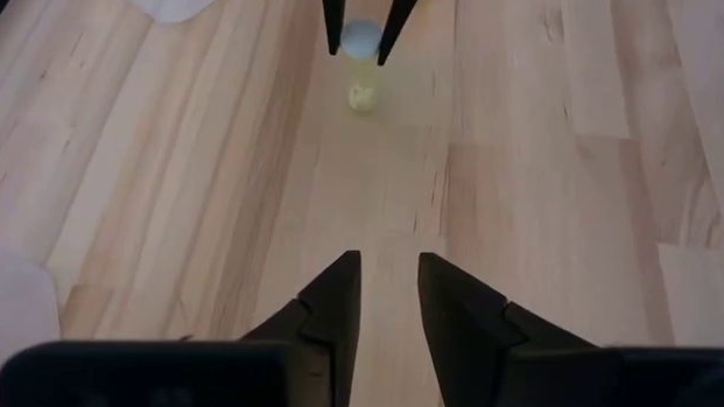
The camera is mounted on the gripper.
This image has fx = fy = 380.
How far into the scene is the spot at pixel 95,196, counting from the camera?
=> Its depth is about 25.4 cm.
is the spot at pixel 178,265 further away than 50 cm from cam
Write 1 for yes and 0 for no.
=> 0
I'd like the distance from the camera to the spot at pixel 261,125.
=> Depth: 27.8 cm.
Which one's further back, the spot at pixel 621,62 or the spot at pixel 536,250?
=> The spot at pixel 621,62 is the farther one.
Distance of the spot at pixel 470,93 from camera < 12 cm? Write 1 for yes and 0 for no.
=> 0
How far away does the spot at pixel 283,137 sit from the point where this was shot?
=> It's roughly 27.4 cm from the lens.
